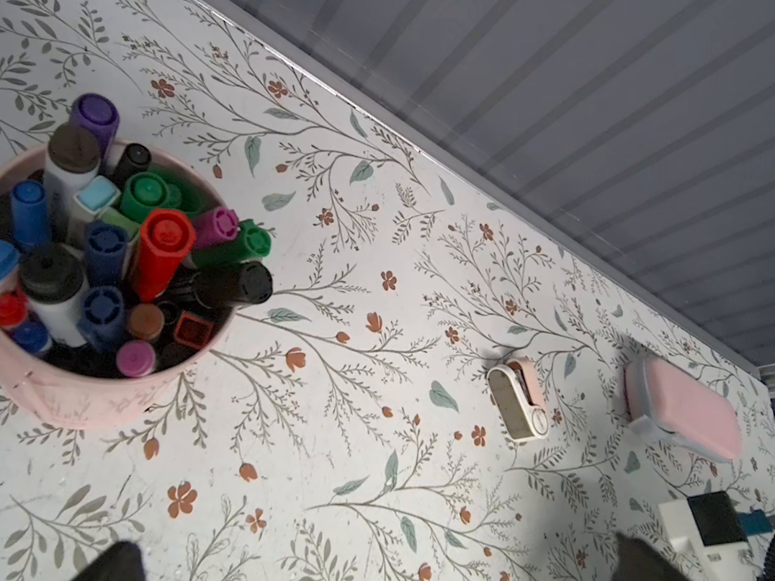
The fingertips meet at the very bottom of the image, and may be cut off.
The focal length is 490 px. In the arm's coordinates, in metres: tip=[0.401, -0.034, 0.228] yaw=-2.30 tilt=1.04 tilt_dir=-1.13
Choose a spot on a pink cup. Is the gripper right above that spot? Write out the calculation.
Pink cup: pixel (36, 377)
Going straight down, the gripper lands at: (151, 549)
Gap right in the picture ~ -0.066 m
Gap up in the picture ~ 0.051 m
Picture right, in the arm's axes = (cos(yaw), sin(yaw)) = (cos(-2.30), sin(-2.30)) = (-0.666, -0.746)
Picture up, in the arm's axes = (-sin(yaw), cos(yaw)) = (0.746, -0.666)
Move = gap right * picture right + gap up * picture up = -0.066 * (-0.666, -0.746) + 0.051 * (0.746, -0.666) = (0.082, 0.015) m
Target = tip + move = (0.401, -0.034) + (0.082, 0.015) = (0.483, -0.019) m
Distance to move = sqrt(0.082**2 + 0.015**2) = 0.083 m
Lined up (within 0.02 m)? 0.083 >= 0.02, so no
